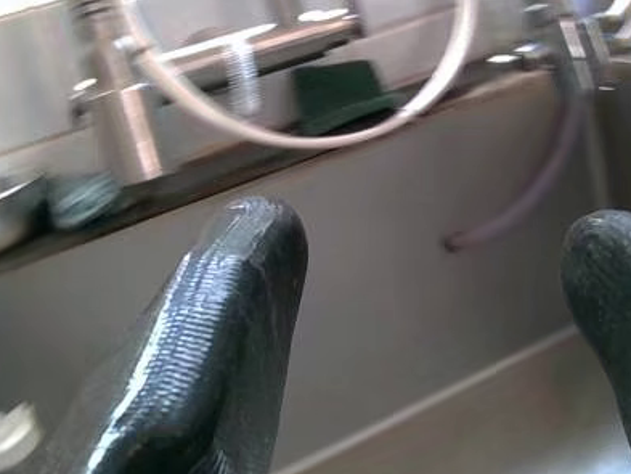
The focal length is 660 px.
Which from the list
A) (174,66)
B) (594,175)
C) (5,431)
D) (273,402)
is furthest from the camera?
(594,175)

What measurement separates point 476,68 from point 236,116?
7.62 inches

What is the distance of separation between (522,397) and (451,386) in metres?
0.06

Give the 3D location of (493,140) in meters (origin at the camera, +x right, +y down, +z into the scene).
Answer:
(0.131, -0.070, 0.450)

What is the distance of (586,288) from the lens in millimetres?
94

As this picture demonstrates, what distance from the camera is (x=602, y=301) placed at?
0.09 m

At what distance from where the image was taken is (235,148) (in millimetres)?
444

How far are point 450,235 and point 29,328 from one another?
28.0 centimetres

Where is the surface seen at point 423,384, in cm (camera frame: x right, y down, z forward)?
(8.6, 11.6, 50.0)

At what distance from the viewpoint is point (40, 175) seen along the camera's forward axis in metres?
0.42

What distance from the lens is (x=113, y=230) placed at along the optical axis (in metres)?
0.40

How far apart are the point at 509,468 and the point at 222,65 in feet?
1.08

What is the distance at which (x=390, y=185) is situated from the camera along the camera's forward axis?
44.2 centimetres

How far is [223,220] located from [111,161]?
0.495ft

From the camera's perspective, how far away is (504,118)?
1.458 feet

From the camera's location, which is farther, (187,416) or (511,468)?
(511,468)

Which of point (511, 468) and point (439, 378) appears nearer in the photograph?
point (511, 468)

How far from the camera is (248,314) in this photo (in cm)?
6.9

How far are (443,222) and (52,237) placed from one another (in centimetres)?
25.7

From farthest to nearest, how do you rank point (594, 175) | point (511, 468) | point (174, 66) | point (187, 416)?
1. point (594, 175)
2. point (511, 468)
3. point (174, 66)
4. point (187, 416)

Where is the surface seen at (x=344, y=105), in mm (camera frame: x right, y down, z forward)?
(21, -91, 439)

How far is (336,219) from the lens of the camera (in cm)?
43.9

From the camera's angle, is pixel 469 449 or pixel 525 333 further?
pixel 525 333
